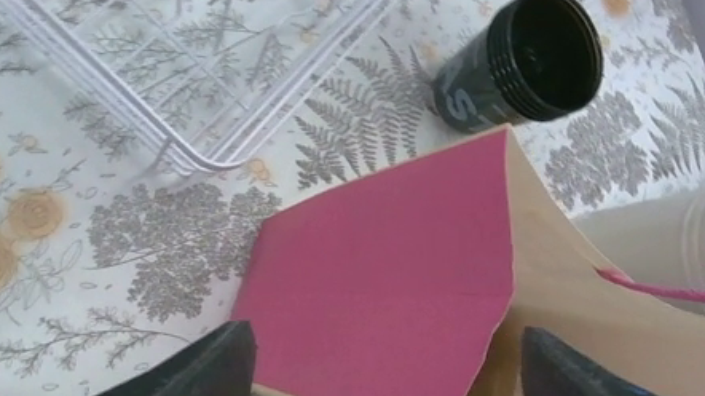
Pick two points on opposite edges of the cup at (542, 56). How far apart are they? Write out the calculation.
True size ≈ 12.0 cm
Edge pixels: (468, 131), (586, 14)
Apparent size = √((586 − 468)² + (131 − 14)²) = 166 px
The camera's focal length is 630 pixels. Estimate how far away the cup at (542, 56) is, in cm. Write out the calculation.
Depth = focal length × true size ÷ apparent size = 630 × 12.0 ÷ 166 = 45.5 cm
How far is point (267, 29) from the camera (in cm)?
45.0
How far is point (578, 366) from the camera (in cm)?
11.5
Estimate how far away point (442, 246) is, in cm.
22.5
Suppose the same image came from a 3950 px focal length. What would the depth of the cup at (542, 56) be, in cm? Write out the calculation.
Depth = focal length × true size ÷ apparent size = 3950 × 12.0 ÷ 166 = 285.5 cm
